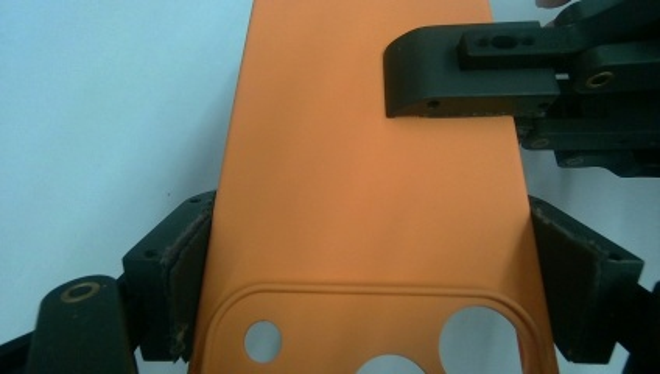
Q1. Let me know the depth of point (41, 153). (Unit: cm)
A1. ~17.4 centimetres.

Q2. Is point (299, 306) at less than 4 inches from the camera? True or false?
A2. True.

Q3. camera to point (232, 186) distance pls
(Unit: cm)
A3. ~7.6 centimetres.

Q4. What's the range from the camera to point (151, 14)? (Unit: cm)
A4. ~21.2 centimetres.

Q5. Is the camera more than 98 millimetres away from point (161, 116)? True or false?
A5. True.

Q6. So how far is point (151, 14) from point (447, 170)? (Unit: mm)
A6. ~221 millimetres.

